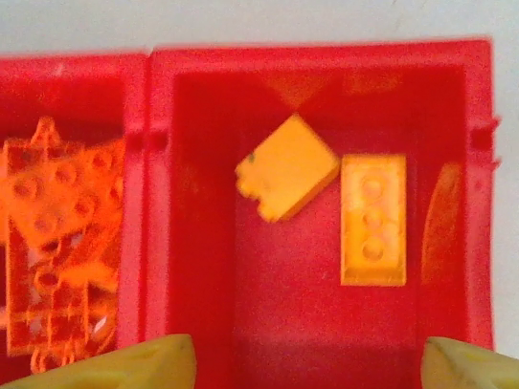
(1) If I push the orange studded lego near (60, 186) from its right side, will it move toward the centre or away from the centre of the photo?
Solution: away from the centre
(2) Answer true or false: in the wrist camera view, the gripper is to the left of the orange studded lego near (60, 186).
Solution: false
